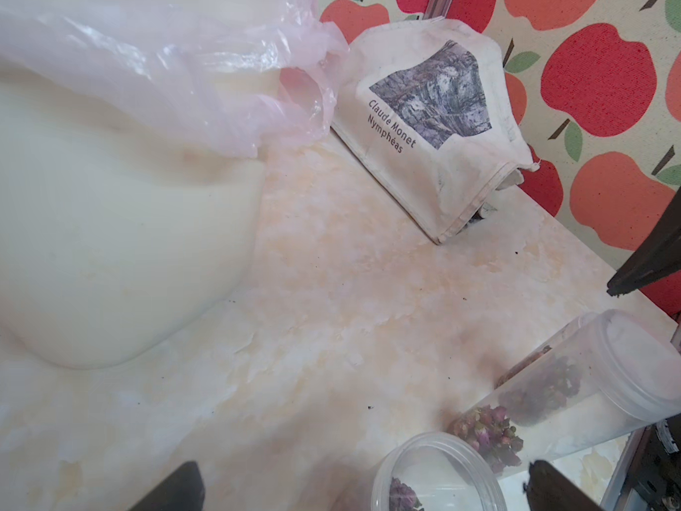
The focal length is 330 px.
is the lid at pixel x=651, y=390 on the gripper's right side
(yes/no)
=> Yes
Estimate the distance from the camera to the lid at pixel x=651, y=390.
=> About 175mm
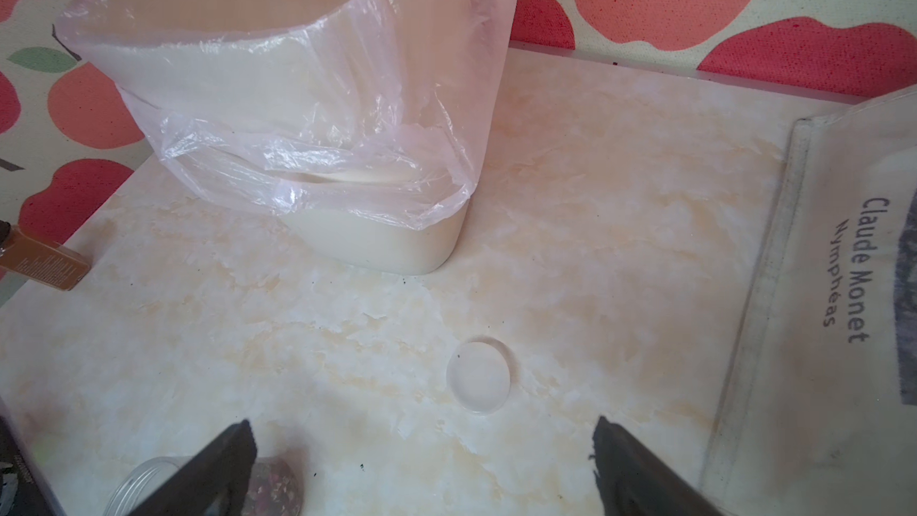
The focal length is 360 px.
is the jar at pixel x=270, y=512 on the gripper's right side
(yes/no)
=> No
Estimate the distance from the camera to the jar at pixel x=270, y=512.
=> About 271mm
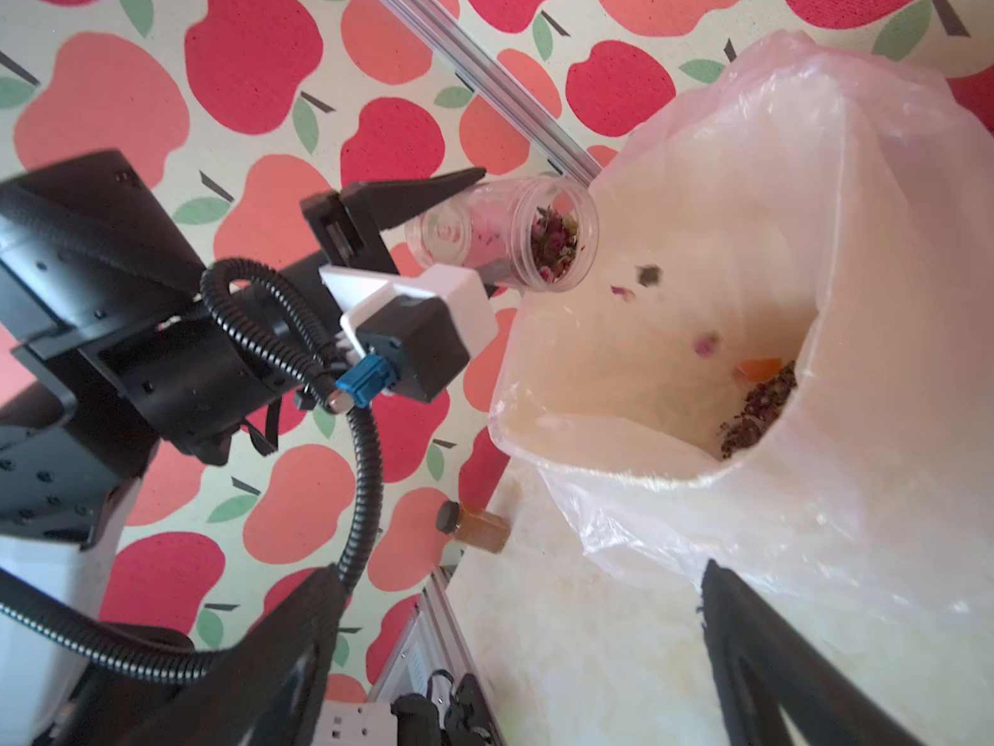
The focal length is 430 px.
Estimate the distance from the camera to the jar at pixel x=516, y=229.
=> About 182mm
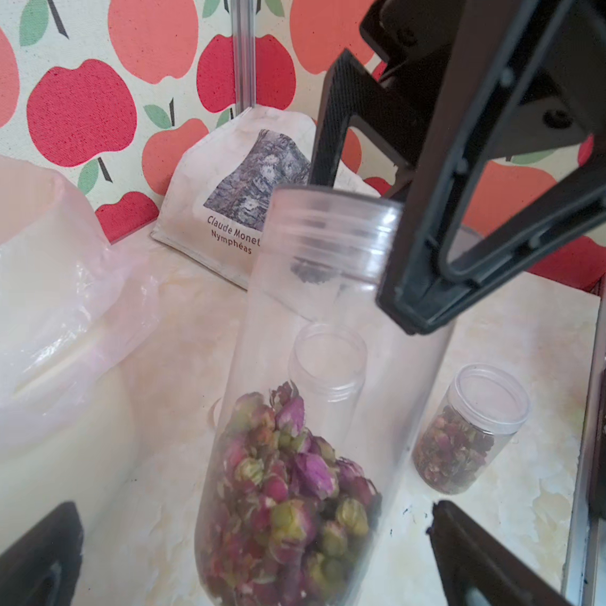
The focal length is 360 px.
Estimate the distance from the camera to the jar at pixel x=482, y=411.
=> About 272mm
